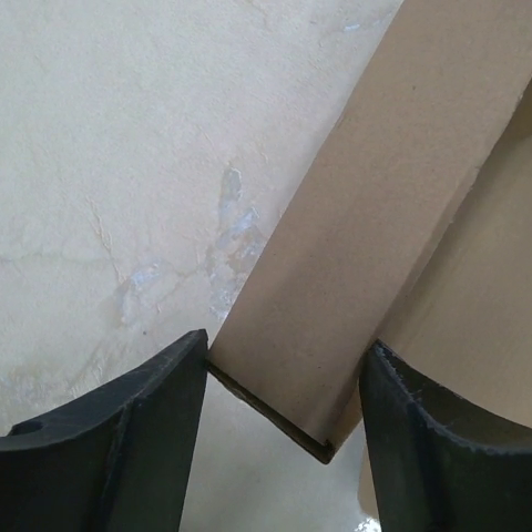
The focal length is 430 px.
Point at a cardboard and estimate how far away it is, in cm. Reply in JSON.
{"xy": [430, 105], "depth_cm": 13.1}
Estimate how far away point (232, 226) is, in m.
0.258
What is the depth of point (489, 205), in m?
0.218
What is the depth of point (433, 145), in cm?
12.8
